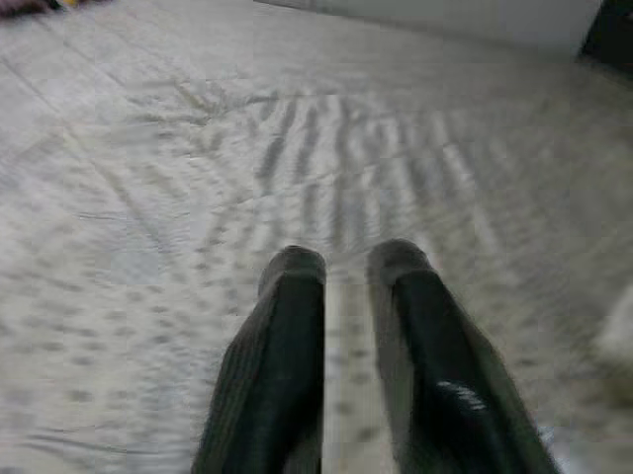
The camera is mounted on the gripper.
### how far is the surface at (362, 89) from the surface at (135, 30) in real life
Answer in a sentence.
From the surface at (135, 30) to the surface at (362, 89) it is 43.0 centimeters.

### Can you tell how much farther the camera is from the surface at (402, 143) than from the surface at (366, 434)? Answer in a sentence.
From the camera, the surface at (402, 143) is more distant than the surface at (366, 434) by 29.4 centimeters.

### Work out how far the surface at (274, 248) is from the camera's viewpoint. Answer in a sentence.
Seen from the camera, the surface at (274, 248) lies at a depth of 28.9 centimeters.

